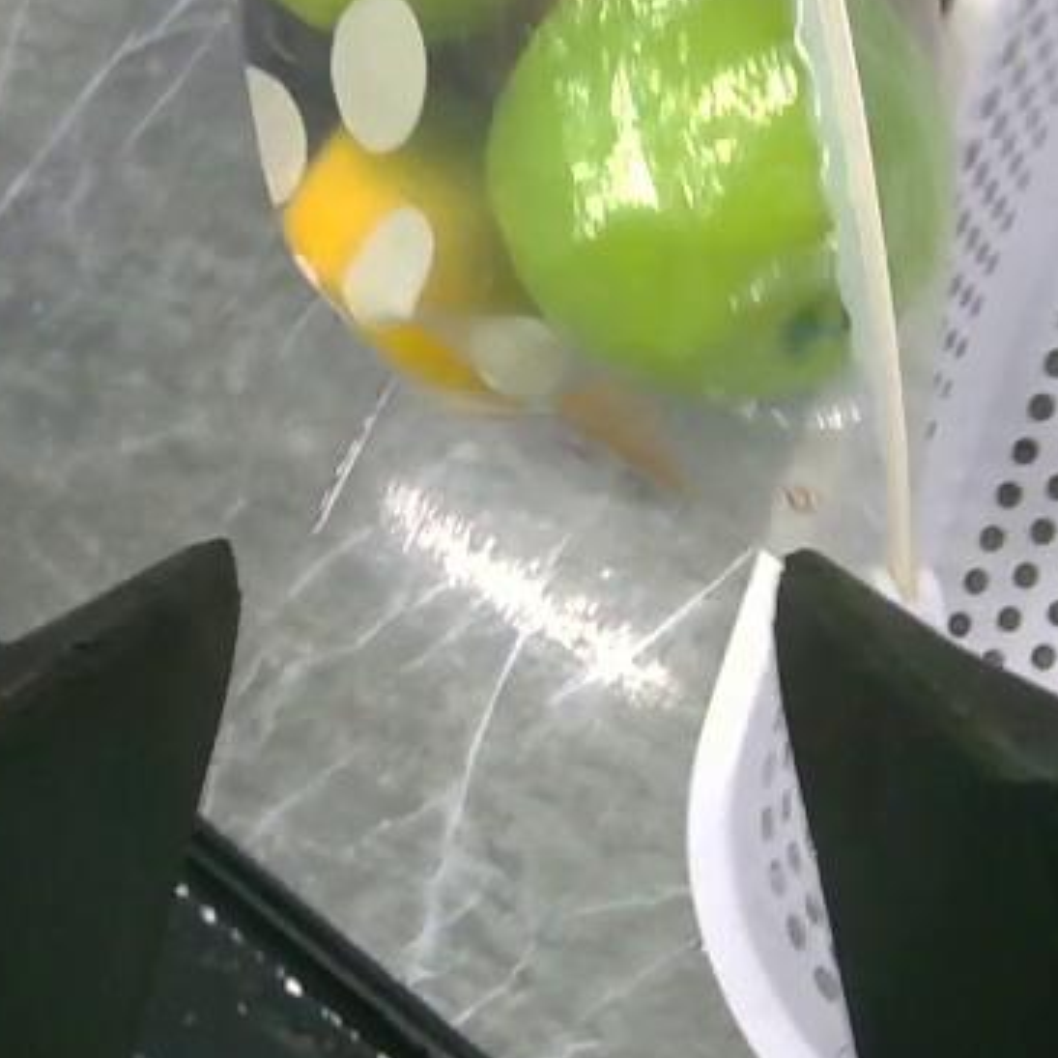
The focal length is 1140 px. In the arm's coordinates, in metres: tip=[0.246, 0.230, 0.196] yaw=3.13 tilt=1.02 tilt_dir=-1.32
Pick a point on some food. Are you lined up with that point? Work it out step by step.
Food: at (726, 221)
Spot straight below the gripper: (785, 557)
Error right in the image ≈ 0.023 m (measured in the arm's xy plane; from this camera angle, the point appears left of the landing spot)
Error up in the image ≈ 0.052 m
Image right, in the arm's axes = (cos(yaw), sin(yaw)) = (cos(3.13), sin(3.13)) = (-1.000, 0.012)
Image up, in the arm's axes = (-sin(yaw), cos(yaw)) = (-0.012, -1.000)
Move = error right × image right + error up × image up = 0.023 × (-1.000, 0.012) + 0.052 × (-0.012, -1.000) = (-0.024, -0.052) m
New position = tip + move = (0.246, 0.230) + (-0.024, -0.052) = (0.222, 0.178) m
Distance to move = √((-0.024)² + (-0.052)²) = 0.057 m
Lined up (within 0.02 m)? 0.057 ≥ 0.02, so no
